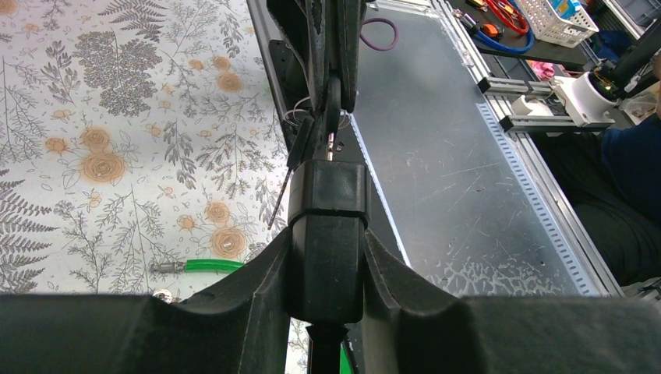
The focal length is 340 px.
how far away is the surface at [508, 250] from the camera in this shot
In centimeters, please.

57.8

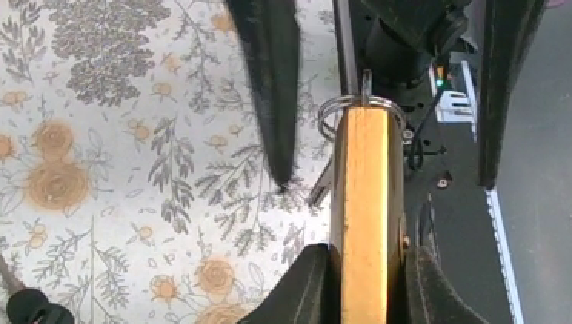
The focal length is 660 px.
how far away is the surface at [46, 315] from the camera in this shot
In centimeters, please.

48.0

